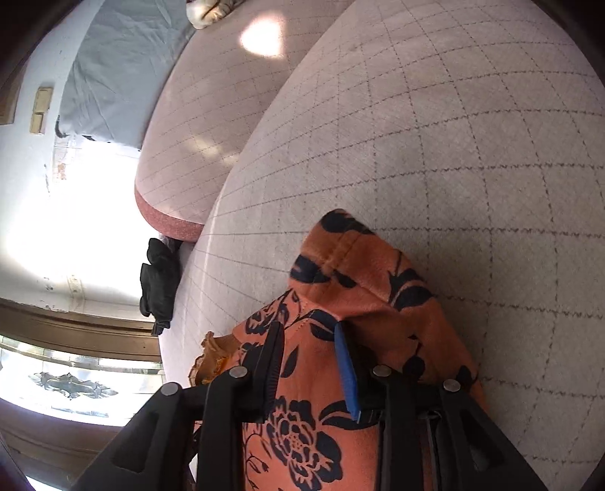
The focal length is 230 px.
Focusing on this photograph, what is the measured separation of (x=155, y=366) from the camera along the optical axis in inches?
39.90

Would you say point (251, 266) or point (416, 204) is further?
point (251, 266)

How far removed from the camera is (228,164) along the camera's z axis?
405mm

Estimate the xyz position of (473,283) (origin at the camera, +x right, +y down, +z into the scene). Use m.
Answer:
(0.075, 0.008, 0.085)

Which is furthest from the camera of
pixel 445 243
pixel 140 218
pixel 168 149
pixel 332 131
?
pixel 140 218

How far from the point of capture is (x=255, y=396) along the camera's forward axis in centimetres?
7.0

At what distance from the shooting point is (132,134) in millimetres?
385

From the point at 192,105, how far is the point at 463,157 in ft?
1.409

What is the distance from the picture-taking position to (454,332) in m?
0.081

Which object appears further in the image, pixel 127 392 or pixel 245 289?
pixel 127 392

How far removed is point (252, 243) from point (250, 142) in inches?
7.90

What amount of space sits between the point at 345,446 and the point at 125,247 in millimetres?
1086

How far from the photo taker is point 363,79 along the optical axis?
5.87 inches

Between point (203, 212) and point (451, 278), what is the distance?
493 millimetres

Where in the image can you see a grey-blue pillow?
(121, 68)

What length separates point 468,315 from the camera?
8.5 centimetres

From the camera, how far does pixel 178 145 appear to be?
14.12 inches

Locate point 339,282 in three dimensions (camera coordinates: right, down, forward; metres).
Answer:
(0.014, 0.007, 0.099)
